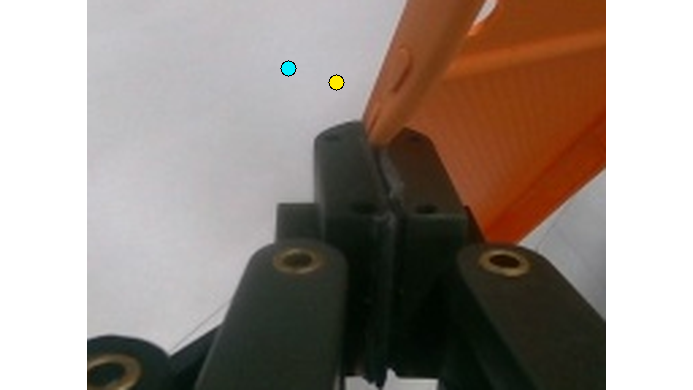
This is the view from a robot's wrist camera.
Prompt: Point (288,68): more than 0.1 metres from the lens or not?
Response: yep

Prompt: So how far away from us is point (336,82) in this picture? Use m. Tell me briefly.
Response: Judging by eye, point (336,82) is 0.327 metres from the camera.

